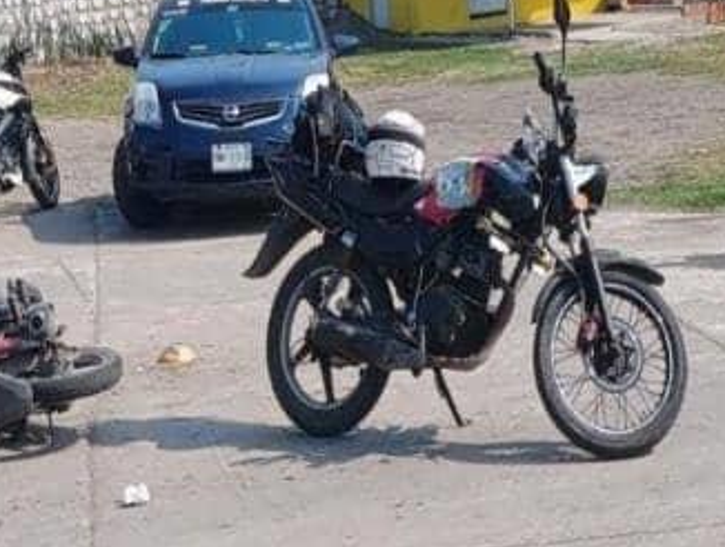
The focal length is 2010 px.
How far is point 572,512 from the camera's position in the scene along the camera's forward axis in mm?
6995

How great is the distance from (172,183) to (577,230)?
6.88 metres

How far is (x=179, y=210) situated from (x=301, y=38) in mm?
1636

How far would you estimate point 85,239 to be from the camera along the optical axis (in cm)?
1448

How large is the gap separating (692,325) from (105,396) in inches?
113

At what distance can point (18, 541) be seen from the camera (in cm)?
702

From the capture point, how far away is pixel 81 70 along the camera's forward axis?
2931 centimetres

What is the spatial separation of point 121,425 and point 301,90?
5.97 metres

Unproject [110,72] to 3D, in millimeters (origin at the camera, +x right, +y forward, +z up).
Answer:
(-3656, 28939, 2923)

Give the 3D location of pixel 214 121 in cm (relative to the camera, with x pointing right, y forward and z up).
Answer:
(-103, 1403, 107)

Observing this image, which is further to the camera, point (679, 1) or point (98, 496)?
point (679, 1)

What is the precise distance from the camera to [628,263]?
7622mm

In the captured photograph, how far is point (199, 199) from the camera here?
555 inches

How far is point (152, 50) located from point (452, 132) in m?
4.46

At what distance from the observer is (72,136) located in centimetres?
2153

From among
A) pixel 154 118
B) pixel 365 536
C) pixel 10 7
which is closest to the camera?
pixel 365 536

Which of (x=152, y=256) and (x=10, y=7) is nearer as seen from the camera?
(x=152, y=256)

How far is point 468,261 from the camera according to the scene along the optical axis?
7824 millimetres

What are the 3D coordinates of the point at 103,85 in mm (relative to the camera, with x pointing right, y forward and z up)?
(-3542, 27302, 2576)

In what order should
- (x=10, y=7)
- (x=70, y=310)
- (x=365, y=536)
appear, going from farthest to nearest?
(x=10, y=7) → (x=70, y=310) → (x=365, y=536)

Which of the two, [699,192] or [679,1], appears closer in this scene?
[699,192]

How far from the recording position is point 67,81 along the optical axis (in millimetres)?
28066

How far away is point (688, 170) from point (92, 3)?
17752 mm
